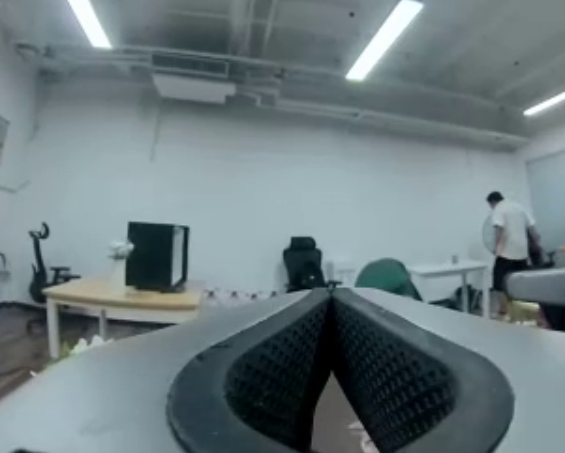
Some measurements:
The point at (207,226) appears at a camera distance of 11.9 ft.
From where the picture was taken, the point at (468,46) is about 9.5 ft away.
Looking through the camera, the point at (109,198) is about 11.2 ft away.
The point at (243,194) sits 12.1 ft from the camera.
In this image, the depth of the point at (104,297) is roughly 5.6 ft.
Looking through the camera, the point at (421,141) is about 13.6 ft away.
